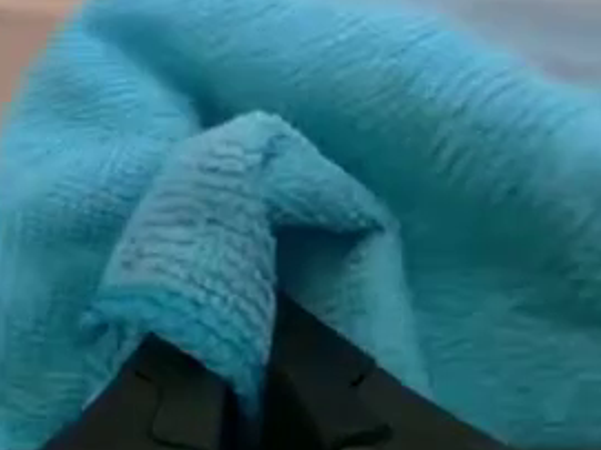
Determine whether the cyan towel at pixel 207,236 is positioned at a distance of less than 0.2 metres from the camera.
Yes
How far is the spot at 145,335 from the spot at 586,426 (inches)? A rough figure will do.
3 inches
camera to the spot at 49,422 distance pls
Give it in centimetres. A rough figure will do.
10 centimetres
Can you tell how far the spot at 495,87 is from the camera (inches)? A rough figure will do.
5 inches
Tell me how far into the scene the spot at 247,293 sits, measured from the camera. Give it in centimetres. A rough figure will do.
8 centimetres
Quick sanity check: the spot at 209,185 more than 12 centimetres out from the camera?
No
